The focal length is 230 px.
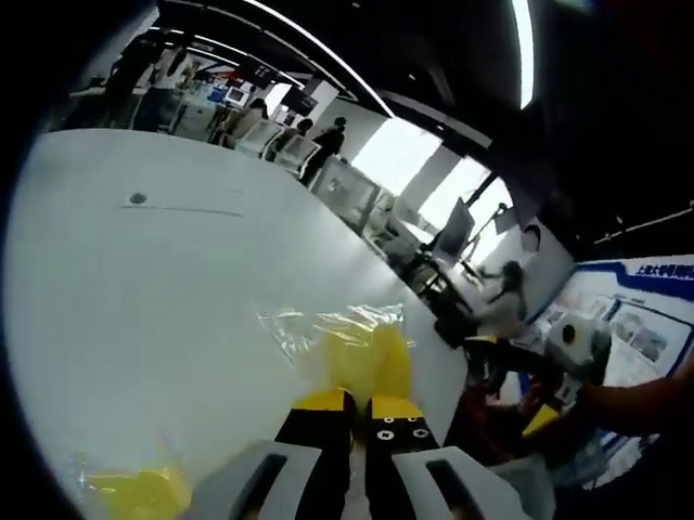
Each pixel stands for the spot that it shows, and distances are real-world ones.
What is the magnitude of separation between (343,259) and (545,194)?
0.984 meters

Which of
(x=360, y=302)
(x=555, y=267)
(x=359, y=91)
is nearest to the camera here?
(x=360, y=302)

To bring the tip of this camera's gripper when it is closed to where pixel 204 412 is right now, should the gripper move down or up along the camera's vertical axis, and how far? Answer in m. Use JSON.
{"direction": "down", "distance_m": 0.068}

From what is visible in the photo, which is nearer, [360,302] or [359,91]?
[360,302]

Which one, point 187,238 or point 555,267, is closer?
point 187,238

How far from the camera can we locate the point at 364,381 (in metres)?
0.108

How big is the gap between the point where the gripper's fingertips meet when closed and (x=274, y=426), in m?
0.135

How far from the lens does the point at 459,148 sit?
371.8cm

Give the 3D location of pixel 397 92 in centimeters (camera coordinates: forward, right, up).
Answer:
(325.5, 73.5, 358.9)

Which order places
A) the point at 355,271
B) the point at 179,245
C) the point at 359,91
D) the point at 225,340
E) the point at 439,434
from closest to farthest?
the point at 225,340
the point at 179,245
the point at 439,434
the point at 355,271
the point at 359,91

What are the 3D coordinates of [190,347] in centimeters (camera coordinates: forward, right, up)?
(18.0, -17.2, -6.8)

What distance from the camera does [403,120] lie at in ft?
13.684

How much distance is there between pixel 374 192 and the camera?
1439mm

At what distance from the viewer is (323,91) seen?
166.89 inches

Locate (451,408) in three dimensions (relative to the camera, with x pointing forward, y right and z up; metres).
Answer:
(0.372, 0.182, -0.253)

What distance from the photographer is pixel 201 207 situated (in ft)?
1.127

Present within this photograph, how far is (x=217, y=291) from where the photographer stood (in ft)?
0.835

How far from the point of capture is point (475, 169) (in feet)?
11.940

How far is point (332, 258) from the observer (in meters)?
0.543

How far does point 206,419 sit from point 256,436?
0.162 ft

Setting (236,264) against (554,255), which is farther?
(554,255)

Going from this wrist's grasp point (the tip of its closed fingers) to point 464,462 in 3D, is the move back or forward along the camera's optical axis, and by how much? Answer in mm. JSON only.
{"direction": "back", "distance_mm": 77}

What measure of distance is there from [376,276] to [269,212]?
33.2cm

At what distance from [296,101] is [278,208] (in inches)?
122.23

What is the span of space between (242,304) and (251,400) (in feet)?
0.421

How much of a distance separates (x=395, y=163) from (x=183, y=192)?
4.784 m

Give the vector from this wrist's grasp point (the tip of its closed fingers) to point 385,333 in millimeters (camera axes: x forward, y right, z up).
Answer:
(2, 17, 20)
